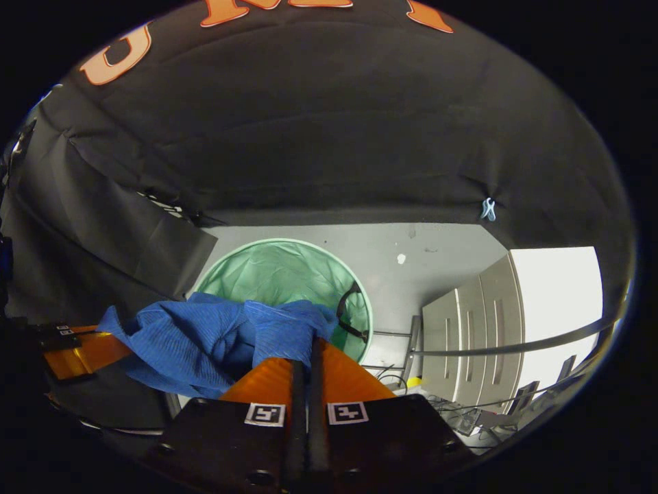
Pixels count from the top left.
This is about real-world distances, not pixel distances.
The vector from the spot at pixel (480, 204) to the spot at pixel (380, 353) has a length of forty inches.
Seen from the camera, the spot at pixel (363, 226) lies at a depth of forty-four inches.
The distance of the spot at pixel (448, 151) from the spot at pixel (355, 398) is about thirty-six inches.
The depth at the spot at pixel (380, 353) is thirty-one inches.
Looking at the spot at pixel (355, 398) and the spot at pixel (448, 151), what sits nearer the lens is the spot at pixel (355, 398).
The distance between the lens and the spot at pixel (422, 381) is twenty-six inches.
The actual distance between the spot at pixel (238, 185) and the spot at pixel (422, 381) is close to forty-five inches.
